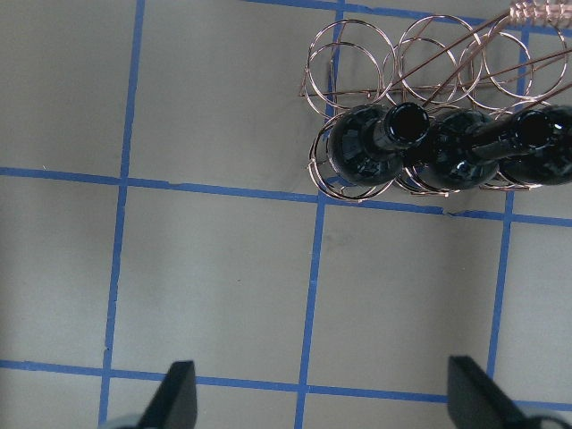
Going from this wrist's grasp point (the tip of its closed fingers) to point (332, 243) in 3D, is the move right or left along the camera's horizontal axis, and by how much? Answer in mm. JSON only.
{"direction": "right", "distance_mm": 41}

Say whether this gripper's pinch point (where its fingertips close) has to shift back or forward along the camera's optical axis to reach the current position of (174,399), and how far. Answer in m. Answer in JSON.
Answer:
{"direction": "back", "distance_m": 0.040}

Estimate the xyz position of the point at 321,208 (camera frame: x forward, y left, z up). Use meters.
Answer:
(0.515, -0.038, 0.004)

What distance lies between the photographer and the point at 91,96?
1.648 ft

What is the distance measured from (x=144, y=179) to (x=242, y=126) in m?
0.137

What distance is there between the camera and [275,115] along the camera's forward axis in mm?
510

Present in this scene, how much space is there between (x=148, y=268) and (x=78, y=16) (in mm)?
319

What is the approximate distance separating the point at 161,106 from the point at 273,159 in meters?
0.151

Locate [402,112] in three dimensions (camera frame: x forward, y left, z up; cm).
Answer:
(26.3, -7.1, 6.4)

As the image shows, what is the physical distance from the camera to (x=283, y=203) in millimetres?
514

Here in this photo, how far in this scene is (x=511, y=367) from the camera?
52.9 cm

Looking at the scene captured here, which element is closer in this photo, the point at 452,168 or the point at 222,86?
the point at 452,168

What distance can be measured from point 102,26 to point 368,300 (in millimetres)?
471

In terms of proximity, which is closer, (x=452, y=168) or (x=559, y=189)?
(x=452, y=168)

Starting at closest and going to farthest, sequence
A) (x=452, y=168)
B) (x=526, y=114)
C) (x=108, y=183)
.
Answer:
(x=526, y=114) < (x=452, y=168) < (x=108, y=183)

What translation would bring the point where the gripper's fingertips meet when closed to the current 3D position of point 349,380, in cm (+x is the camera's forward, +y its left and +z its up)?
(36.4, -6.2, -15.4)

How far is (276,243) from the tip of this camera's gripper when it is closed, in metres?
0.357

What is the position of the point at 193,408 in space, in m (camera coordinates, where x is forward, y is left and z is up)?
(0.142, 0.034, -0.068)

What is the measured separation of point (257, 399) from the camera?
1.709ft

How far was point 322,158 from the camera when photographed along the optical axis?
20.14 inches

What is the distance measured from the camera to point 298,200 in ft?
1.688

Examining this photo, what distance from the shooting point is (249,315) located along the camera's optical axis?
51.7 centimetres

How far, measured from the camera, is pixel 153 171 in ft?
1.665

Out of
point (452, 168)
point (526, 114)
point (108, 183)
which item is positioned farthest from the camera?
point (108, 183)

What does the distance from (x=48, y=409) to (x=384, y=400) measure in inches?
16.66

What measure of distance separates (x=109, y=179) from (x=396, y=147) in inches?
14.70

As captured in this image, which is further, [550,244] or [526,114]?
[550,244]
